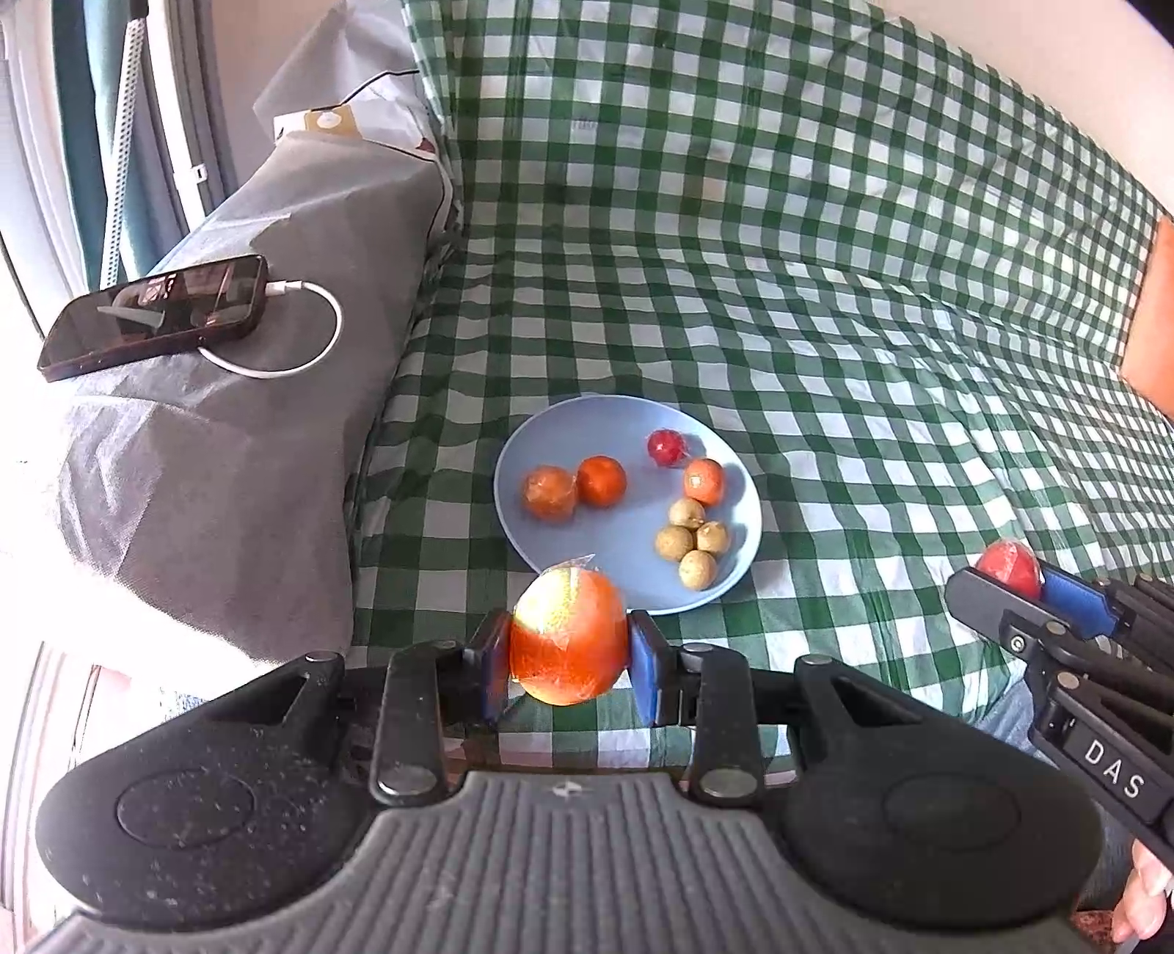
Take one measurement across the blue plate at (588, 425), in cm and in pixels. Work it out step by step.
Real size ~ 20.0 cm
Edge pixels: (503, 447), (756, 552)
Size in the image = sqrt((756 - 503)**2 + (552 - 447)**2) = 274 px
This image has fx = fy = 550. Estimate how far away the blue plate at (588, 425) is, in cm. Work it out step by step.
Depth = focal length * real size / size in the image = 550 * 20.0 / 274 = 40.1 cm
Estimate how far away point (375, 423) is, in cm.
42.8
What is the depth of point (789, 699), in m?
0.089
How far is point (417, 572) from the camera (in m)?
0.353
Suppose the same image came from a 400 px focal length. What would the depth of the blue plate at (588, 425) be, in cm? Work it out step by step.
Depth = focal length * real size / size in the image = 400 * 20.0 / 274 = 29.2 cm
